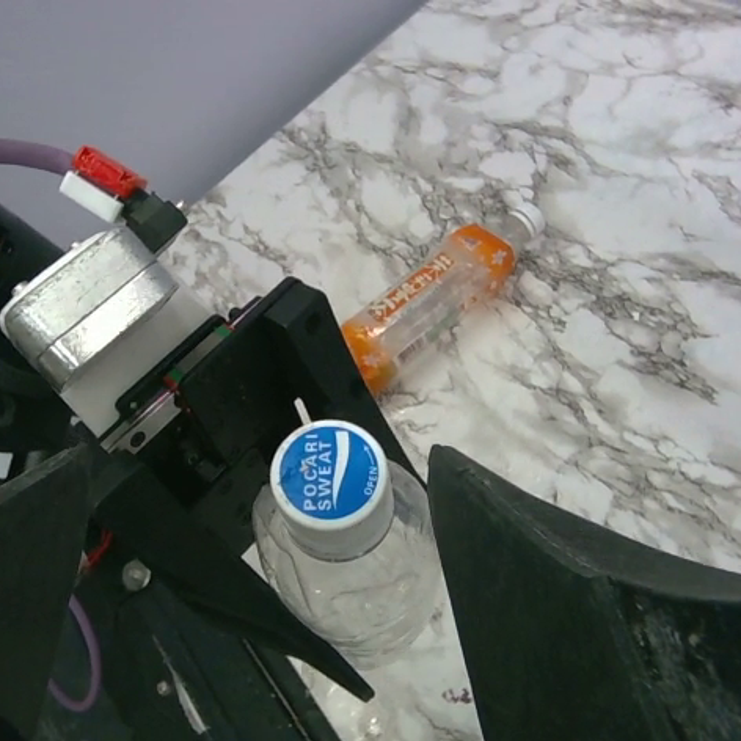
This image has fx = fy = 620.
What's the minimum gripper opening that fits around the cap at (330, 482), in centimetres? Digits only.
2.8
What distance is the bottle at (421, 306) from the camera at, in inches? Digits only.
20.4
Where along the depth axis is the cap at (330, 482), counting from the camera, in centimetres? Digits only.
15.1
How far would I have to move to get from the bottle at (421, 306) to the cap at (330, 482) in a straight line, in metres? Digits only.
0.391
